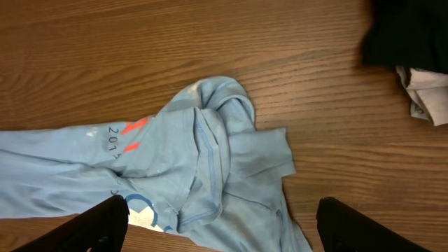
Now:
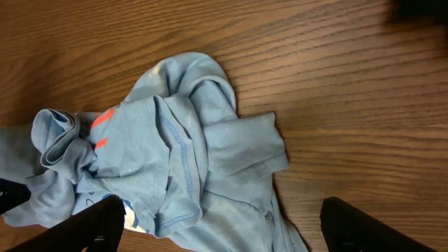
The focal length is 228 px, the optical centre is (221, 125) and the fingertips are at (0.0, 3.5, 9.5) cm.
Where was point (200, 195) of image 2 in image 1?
[221, 194]
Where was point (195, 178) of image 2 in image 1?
[218, 179]
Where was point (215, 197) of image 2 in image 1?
[232, 197]
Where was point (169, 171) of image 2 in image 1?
[195, 172]
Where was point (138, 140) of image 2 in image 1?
[173, 144]
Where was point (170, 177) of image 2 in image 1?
[195, 178]
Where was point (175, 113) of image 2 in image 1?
[208, 122]
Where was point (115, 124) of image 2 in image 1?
[150, 130]
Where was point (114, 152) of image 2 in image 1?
[143, 155]
